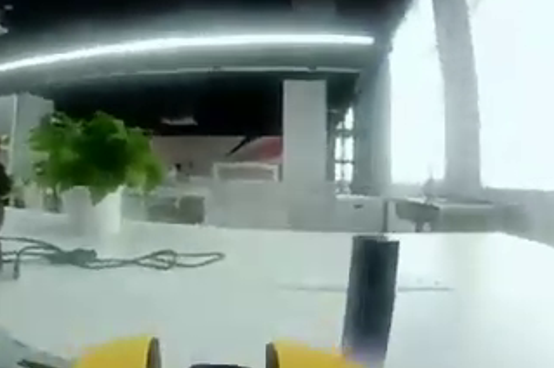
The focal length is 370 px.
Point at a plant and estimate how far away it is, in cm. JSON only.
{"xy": [96, 155], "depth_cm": 82.7}
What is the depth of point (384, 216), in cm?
255.8
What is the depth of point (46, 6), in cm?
311.6
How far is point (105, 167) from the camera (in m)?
0.84
